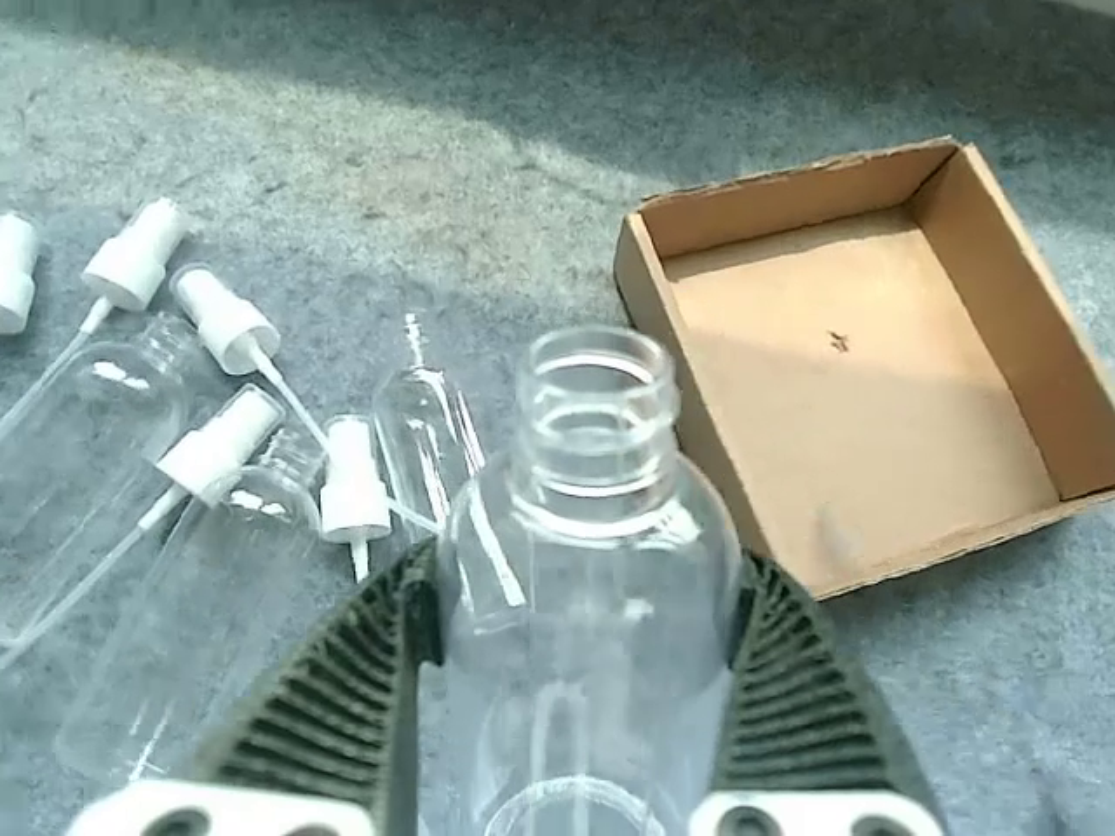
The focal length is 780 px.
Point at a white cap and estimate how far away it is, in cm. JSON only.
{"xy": [126, 270], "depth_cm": 28.0}
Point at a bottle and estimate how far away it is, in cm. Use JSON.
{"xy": [589, 565], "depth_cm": 10.8}
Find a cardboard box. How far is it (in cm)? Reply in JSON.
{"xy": [896, 399], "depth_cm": 32.4}
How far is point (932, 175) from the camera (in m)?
0.343
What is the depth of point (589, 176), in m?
0.347
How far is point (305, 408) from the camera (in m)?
0.292
